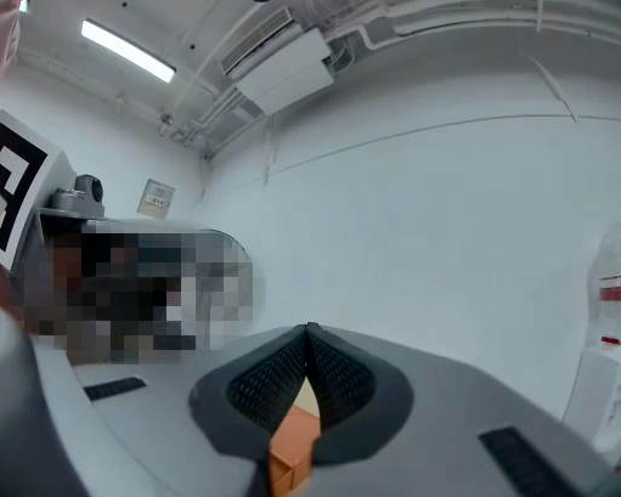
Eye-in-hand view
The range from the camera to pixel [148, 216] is 2.1 meters.
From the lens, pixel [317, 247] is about 1.2 meters away.
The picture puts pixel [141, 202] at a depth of 2.0 meters.
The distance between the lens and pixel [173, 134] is 2.1 meters.
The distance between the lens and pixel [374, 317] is 0.9 meters.
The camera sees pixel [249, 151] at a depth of 2.1 meters.
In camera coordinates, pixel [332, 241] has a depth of 1.2 meters.
